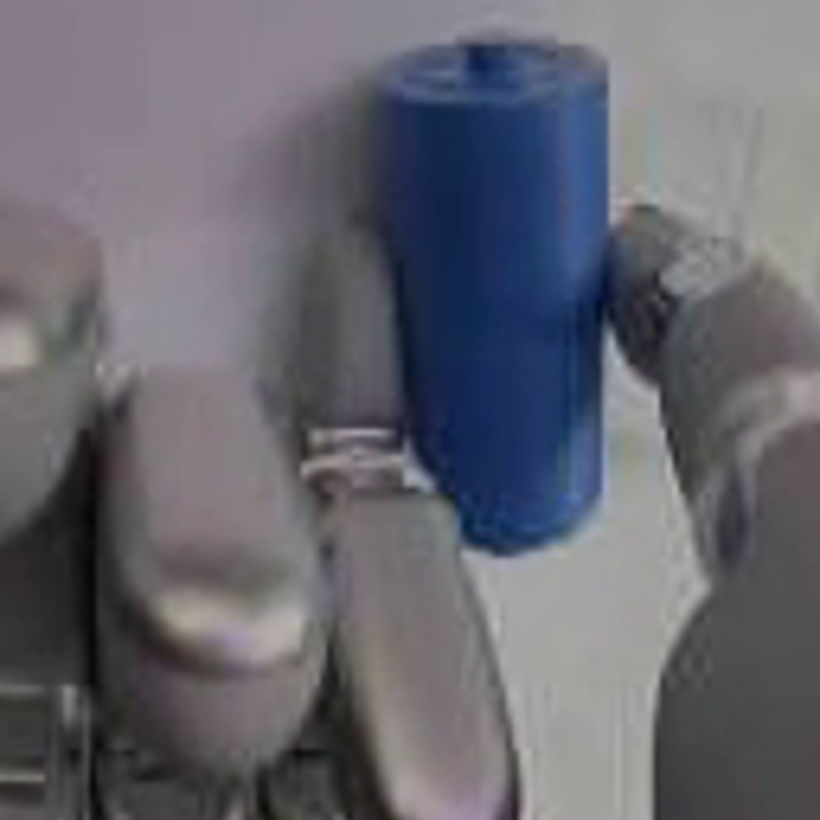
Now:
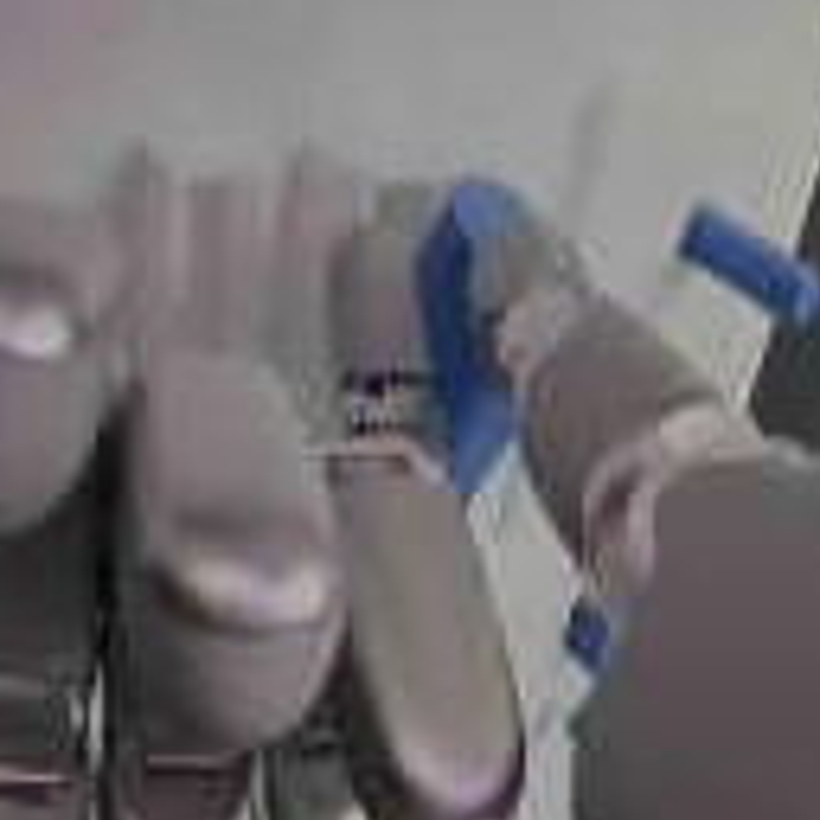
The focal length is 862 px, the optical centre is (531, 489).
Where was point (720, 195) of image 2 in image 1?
out of view
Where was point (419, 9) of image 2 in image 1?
out of view
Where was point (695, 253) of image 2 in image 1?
out of view
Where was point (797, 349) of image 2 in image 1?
out of view
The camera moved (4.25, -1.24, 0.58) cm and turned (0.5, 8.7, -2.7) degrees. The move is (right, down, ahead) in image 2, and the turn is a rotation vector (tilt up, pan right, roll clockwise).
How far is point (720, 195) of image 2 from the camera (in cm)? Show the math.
Same point in image 1: out of view, so can't triangulate
Depth by eye ≈ 26.4 cm
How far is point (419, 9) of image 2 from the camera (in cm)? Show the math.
Same point in image 1: out of view, so can't triangulate
Depth by eye ≈ 15.3 cm
